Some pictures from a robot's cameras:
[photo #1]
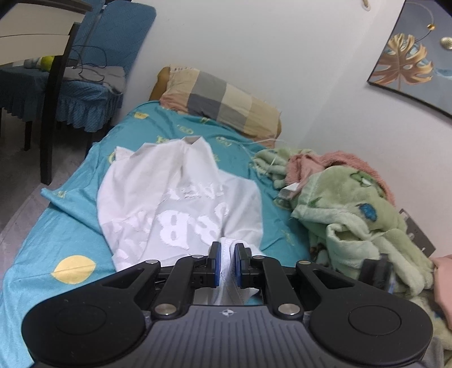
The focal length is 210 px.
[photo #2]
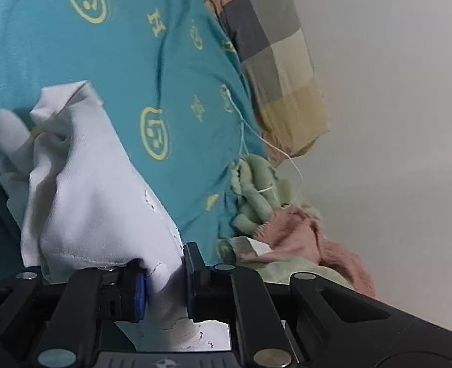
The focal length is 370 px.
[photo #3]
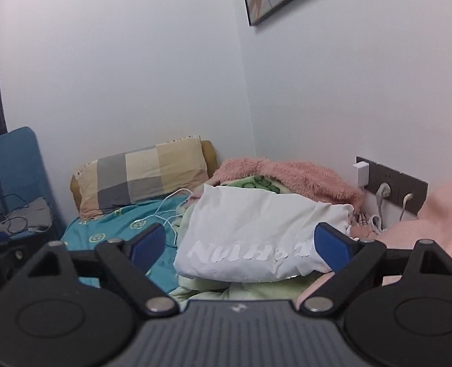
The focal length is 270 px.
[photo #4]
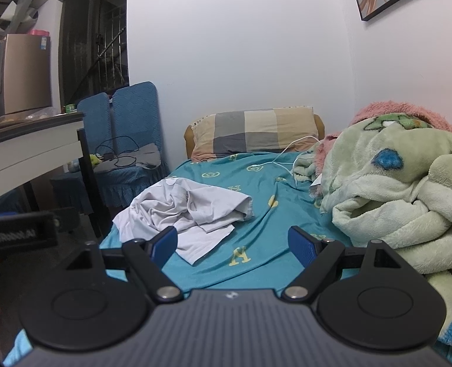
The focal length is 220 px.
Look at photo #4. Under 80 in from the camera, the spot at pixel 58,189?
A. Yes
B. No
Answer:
A.
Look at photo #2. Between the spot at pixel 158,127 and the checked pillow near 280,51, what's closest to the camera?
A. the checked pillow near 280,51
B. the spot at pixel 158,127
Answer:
B.
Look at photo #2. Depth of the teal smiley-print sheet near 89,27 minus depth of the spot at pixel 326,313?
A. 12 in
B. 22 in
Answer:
A.
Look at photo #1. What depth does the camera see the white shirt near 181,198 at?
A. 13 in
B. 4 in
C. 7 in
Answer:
A.
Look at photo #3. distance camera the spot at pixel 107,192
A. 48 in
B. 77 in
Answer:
A.
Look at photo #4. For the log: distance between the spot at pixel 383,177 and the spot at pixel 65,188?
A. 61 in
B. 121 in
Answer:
A.
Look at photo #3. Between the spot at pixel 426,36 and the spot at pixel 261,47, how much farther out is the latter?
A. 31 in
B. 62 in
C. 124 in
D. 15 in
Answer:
A.
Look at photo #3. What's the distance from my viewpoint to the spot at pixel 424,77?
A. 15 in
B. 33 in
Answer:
A.
